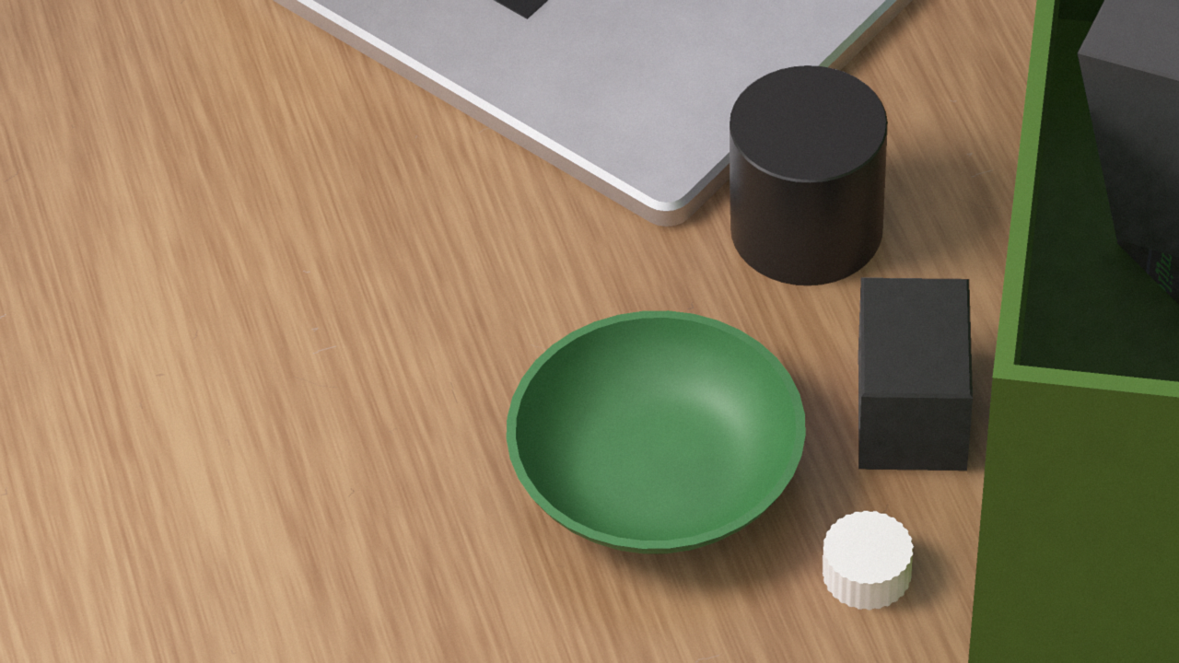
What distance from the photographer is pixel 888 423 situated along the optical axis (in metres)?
1.087

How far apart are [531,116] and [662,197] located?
0.192 feet

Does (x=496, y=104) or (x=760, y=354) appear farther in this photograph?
(x=496, y=104)

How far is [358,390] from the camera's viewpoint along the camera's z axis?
1.135 metres

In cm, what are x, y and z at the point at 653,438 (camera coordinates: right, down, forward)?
(2.1, 3.4, 111.3)

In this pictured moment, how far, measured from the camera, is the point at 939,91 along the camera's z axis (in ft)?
3.964

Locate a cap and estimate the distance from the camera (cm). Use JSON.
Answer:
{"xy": [868, 560], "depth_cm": 106.8}

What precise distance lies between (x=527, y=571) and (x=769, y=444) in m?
0.087

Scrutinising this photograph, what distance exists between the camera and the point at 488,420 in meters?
1.125

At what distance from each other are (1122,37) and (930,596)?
8.03 inches

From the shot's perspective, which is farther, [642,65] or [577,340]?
[642,65]

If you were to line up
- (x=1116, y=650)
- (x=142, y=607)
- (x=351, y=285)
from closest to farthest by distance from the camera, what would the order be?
(x=1116, y=650), (x=142, y=607), (x=351, y=285)

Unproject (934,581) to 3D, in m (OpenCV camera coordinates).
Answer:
(0.107, 0.078, 1.079)

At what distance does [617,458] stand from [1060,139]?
20.2cm

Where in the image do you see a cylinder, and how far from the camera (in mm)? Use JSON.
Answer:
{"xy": [807, 174], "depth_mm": 1116}

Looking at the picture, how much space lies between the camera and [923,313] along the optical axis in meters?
1.096

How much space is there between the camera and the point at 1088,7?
1.218 meters

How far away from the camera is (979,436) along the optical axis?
1.114 meters

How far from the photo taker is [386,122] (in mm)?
1209
